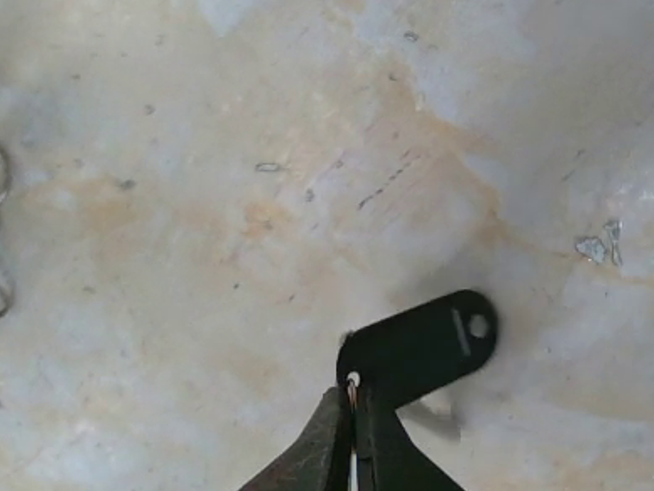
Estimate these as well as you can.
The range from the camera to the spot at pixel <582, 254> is 0.162 m.
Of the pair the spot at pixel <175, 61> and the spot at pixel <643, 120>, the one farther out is the spot at pixel <175, 61>.
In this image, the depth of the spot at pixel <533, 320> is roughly 0.171 m.
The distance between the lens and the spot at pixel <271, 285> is 0.189 m.
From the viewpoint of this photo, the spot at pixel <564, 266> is 0.164 m away.
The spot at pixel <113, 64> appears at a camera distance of 0.180 m.
